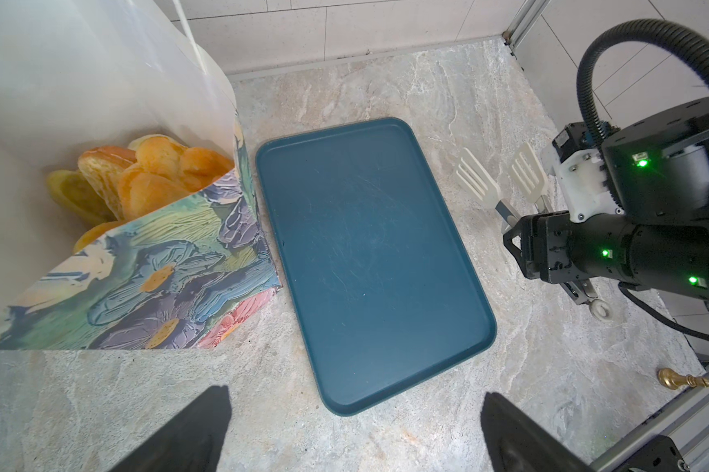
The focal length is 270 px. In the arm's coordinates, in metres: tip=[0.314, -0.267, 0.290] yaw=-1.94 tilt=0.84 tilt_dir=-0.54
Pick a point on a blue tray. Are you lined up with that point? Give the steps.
Blue tray: at (395, 314)
Spot straight below the gripper: (314, 366)
Error right in the picture ≈ 0.110 m
Error up in the picture ≈ 0.061 m
Picture right, in the arm's axes = (cos(yaw), sin(yaw)) = (cos(-1.94), sin(-1.94)) = (-0.361, -0.933)
Picture up, in the arm's axes = (-sin(yaw), cos(yaw)) = (0.933, -0.361)
Move = error right × picture right + error up × picture up = 0.110 × (-0.361, -0.933) + 0.061 × (0.933, -0.361) = (0.017, -0.125) m
New position = tip + move = (0.314, -0.267) + (0.017, -0.125) = (0.331, -0.392) m
Distance to move = √(0.017² + (-0.125)²) = 0.126 m
Lined up (within 0.02 m)? 0.126 ≥ 0.02, so no
